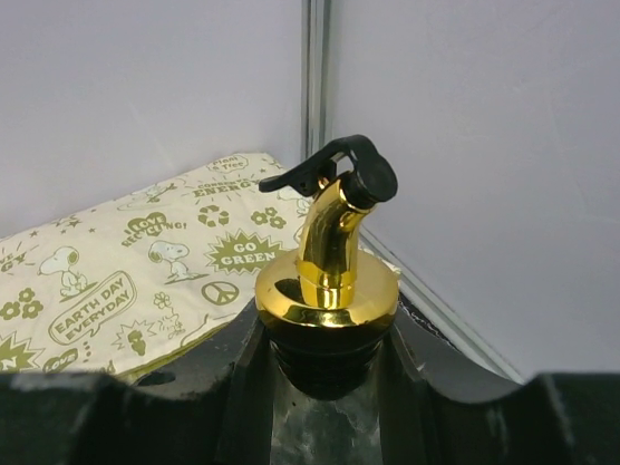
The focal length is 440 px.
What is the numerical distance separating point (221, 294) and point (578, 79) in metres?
0.316

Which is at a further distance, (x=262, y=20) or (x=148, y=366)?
(x=262, y=20)

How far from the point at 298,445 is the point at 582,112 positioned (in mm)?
289

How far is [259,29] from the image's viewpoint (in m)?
0.469

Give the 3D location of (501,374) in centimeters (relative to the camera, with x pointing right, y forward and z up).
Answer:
(19.3, 42.7, -14.3)

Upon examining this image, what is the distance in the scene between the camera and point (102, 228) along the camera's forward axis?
421 millimetres

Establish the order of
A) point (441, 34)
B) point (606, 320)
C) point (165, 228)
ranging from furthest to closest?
point (165, 228), point (441, 34), point (606, 320)

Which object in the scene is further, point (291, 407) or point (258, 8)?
point (258, 8)

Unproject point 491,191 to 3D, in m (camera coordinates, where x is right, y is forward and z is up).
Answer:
(0.162, 0.382, 0.037)

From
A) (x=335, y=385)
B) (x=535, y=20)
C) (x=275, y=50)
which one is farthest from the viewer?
(x=275, y=50)

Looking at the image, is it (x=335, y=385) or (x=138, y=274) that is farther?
(x=138, y=274)

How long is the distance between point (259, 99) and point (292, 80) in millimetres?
48

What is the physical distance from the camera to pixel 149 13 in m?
0.405

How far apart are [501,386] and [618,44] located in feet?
0.947

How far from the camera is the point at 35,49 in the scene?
37.5 cm

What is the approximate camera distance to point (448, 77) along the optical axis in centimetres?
37.9

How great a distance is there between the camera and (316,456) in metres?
0.136

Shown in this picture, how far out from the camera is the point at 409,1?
0.386 m

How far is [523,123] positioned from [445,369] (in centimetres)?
31.2

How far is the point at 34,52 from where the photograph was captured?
14.81 inches

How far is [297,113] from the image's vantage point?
1.844 ft

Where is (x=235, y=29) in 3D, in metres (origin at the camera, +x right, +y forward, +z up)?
(-0.076, 0.456, 0.208)

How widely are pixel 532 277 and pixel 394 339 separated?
329 mm
